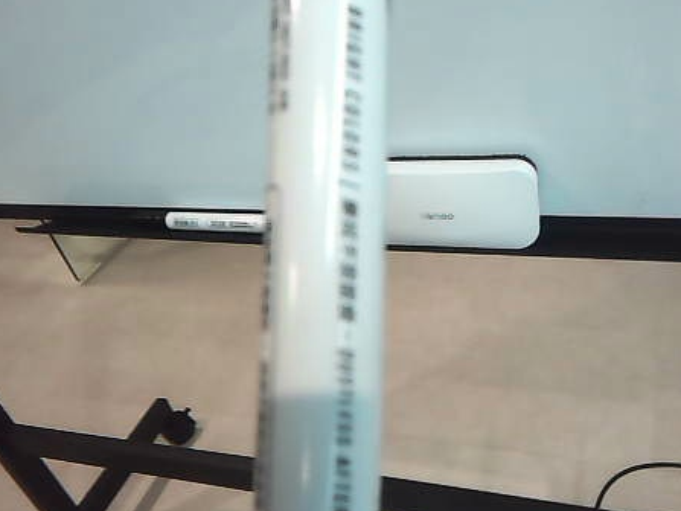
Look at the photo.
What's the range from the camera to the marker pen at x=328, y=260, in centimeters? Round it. 8 centimeters
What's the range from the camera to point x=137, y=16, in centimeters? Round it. 48 centimeters
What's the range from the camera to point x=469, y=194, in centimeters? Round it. 43 centimeters
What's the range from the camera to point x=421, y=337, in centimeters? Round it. 139 centimeters
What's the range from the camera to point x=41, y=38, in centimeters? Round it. 53 centimeters
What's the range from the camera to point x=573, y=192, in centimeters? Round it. 44 centimeters
